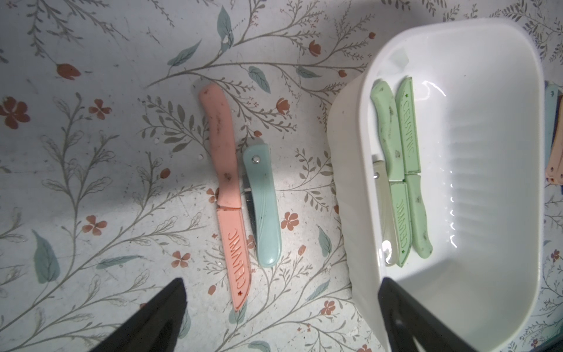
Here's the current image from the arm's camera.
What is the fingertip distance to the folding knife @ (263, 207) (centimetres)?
7.0 cm.
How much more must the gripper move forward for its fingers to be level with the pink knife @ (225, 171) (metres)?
0.071 m.
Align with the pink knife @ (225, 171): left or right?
From what I can see, left.
